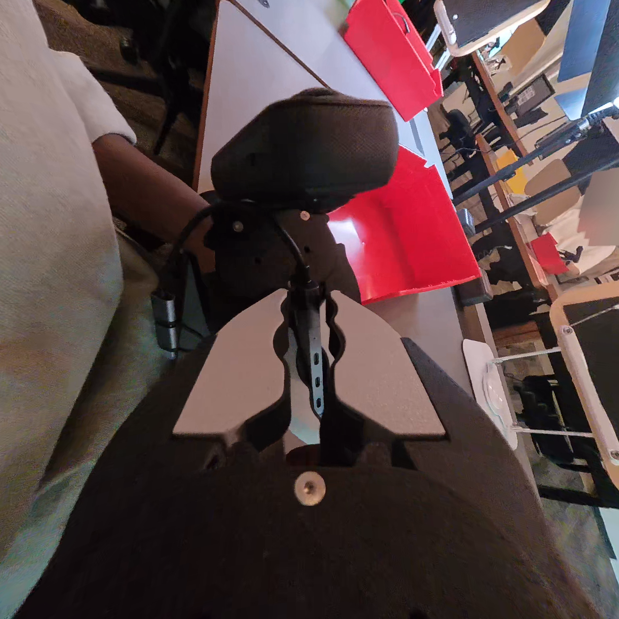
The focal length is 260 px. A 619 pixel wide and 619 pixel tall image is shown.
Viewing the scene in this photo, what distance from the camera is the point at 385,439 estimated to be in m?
0.063

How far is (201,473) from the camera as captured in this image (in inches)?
2.05

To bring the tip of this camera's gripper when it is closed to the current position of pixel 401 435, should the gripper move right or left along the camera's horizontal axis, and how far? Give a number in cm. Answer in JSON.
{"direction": "right", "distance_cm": 2.3}

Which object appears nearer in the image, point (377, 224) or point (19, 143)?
point (19, 143)

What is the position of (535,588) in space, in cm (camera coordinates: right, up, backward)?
(3.4, -4.2, -3.9)

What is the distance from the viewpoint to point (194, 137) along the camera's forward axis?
3.710ft

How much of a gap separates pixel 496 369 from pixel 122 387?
28.78 inches

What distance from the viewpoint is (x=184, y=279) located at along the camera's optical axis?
0.231m

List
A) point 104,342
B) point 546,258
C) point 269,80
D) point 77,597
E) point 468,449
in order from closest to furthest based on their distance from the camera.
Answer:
point 77,597
point 468,449
point 104,342
point 269,80
point 546,258

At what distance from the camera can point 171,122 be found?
0.887 metres

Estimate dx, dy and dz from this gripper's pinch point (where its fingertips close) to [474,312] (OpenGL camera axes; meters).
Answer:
(0.419, -0.015, -0.513)

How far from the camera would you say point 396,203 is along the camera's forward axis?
50.5 centimetres

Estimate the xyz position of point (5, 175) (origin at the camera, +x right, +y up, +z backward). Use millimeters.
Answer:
(-109, 48, -93)

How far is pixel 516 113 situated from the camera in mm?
2810

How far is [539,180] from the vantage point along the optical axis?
1.661 meters

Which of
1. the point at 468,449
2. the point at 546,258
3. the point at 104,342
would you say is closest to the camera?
the point at 468,449

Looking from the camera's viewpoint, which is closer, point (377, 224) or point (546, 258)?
point (377, 224)

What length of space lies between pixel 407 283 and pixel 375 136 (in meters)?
0.439

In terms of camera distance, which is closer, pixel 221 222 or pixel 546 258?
pixel 221 222

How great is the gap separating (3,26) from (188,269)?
0.489ft

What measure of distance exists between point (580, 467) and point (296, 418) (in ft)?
7.837

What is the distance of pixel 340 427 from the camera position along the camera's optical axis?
0.240ft

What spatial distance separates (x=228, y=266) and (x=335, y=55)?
709 mm

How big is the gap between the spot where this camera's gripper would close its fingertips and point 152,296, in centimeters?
9.5

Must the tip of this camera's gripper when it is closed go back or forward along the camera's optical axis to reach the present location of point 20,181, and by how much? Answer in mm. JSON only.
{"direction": "back", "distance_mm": 46}

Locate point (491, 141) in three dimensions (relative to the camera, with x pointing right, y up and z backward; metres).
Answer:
(1.805, 1.667, -2.580)

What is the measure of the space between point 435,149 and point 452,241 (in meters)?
0.633
